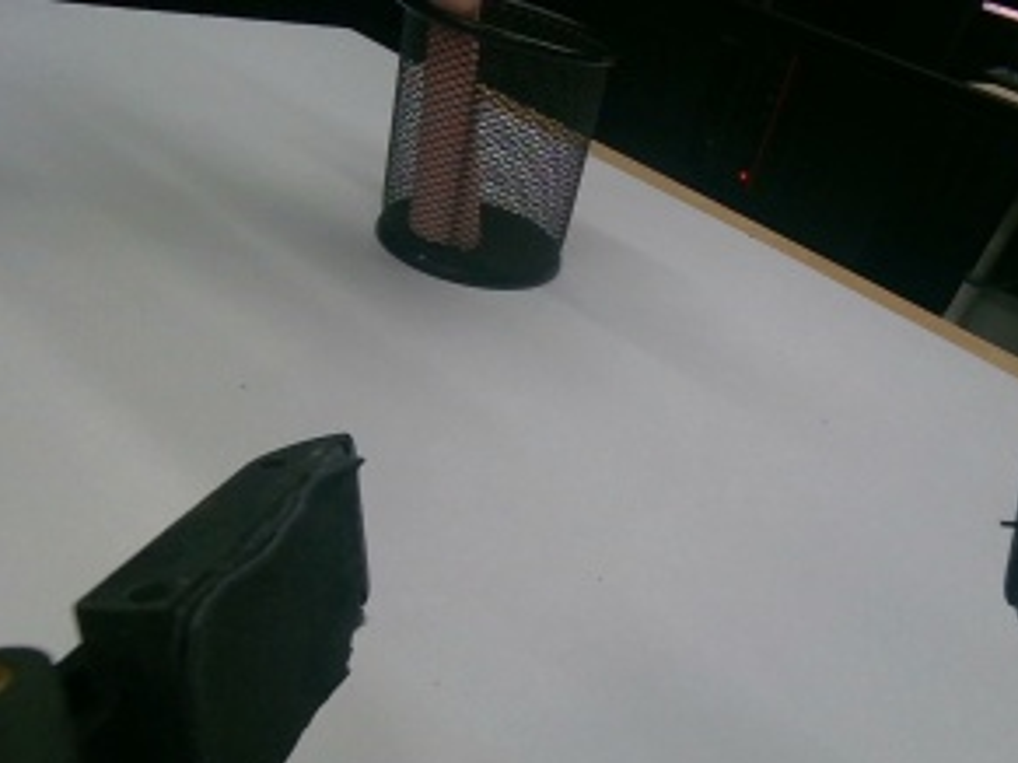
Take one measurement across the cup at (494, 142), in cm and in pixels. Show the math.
Real span ≈ 7.8 cm
Endpoints: (390, 134), (585, 150)
Span in the image = √((585 − 390)² + (150 − 134)²) = 196 px
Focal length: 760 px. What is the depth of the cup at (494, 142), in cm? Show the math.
Depth = focal length × real span / span in the image = 760 × 7.8 / 196 = 30.2 cm
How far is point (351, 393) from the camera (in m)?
0.236
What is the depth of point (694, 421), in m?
0.282
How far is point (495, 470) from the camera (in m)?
0.226
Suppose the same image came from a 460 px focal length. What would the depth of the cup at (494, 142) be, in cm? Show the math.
Depth = focal length × real span / span in the image = 460 × 7.8 / 196 = 18.3 cm
